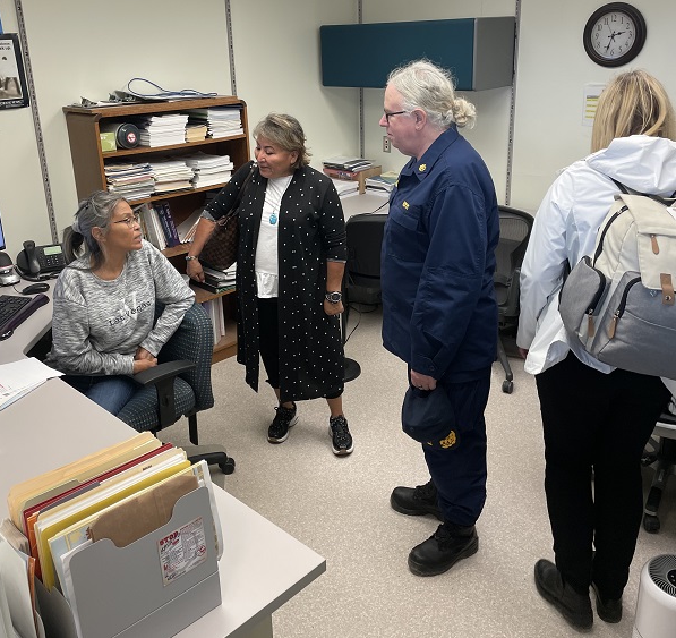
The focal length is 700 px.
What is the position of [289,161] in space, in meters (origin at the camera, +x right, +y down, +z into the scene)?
(-0.18, -0.60, 2.66)

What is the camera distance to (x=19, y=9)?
3040 millimetres

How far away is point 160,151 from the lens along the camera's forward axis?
11.8 feet

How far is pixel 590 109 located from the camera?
366 centimetres

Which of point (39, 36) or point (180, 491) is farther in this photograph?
point (39, 36)

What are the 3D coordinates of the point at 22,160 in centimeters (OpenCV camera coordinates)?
(-144, -72, 320)

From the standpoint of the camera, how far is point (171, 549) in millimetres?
1077

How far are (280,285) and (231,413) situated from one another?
0.92m

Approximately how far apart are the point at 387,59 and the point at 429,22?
36 centimetres

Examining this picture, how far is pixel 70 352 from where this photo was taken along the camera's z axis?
235cm

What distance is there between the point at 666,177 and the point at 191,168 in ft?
8.11

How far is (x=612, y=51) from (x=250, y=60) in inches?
76.2

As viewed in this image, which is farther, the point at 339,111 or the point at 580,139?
the point at 339,111

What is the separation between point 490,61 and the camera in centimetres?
375

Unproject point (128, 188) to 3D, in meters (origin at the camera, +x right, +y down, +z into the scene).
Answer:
(-0.98, -0.61, 3.27)

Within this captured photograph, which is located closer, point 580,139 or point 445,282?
point 445,282

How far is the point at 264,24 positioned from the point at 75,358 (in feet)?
8.18

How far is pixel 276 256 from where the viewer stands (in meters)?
2.73

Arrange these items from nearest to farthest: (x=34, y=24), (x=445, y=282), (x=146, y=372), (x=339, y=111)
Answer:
(x=445, y=282) < (x=146, y=372) < (x=34, y=24) < (x=339, y=111)

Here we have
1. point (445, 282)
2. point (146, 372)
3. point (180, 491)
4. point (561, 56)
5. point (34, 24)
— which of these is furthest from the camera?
point (561, 56)

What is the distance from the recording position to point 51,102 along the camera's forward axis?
3229 mm

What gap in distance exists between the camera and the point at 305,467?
115 inches

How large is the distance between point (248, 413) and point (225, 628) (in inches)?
87.4
